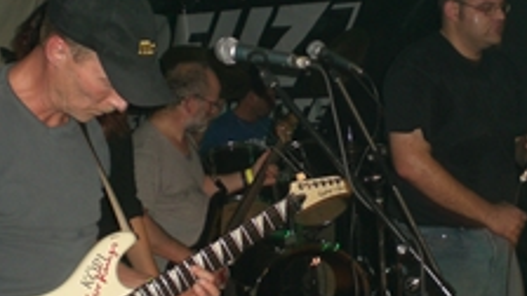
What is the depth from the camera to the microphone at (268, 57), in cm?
177.0
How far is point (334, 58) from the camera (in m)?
2.434
